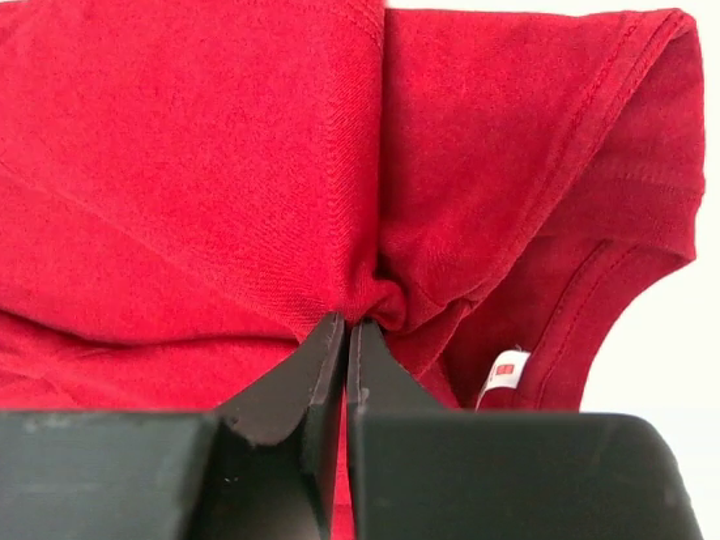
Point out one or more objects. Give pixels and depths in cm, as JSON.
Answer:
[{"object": "white label", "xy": [506, 371], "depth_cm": 21.5}]

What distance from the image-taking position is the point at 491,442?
3.3 cm

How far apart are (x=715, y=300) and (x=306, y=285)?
0.145 metres

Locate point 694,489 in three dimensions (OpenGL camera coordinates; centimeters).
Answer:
(14.0, -9.2, -20.8)

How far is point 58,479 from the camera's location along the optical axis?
0.104ft

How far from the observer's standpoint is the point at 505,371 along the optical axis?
21.5cm

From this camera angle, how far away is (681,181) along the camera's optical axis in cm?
16.4

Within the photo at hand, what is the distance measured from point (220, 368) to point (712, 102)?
8.69 inches

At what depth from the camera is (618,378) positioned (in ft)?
0.652

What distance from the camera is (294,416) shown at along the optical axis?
77mm

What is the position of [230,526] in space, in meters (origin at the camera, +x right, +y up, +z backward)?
(-0.009, -0.018, -0.035)

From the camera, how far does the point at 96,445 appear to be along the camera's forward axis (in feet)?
0.108

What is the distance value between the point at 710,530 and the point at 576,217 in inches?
6.02

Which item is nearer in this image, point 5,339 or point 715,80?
point 715,80

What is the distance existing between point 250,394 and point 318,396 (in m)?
0.012

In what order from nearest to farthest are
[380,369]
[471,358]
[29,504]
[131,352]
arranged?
[29,504] → [380,369] → [471,358] → [131,352]

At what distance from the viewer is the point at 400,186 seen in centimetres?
16.1

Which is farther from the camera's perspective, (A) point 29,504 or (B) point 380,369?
(B) point 380,369
